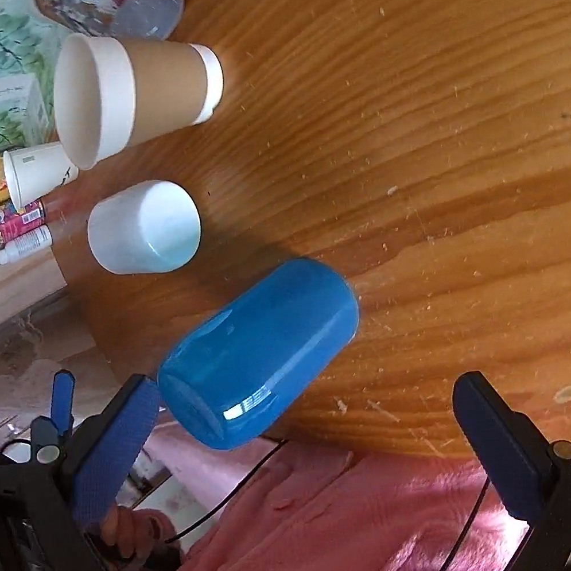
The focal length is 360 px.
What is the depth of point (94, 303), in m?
0.491
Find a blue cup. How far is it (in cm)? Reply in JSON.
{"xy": [245, 364], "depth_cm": 14.9}
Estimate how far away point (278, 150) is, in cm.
18.2
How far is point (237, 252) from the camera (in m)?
0.235
